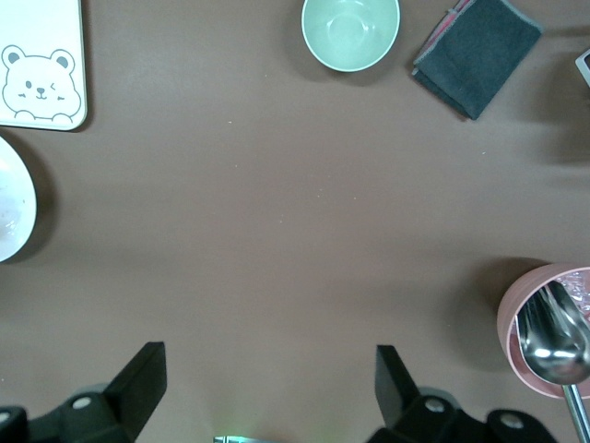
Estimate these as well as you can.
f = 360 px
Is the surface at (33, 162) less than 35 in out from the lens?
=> yes
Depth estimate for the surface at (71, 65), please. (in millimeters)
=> Around 512 mm.
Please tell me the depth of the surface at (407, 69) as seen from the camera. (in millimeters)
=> Approximately 500 mm.
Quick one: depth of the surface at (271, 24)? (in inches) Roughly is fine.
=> Its depth is about 19 in.
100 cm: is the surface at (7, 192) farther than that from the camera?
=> no
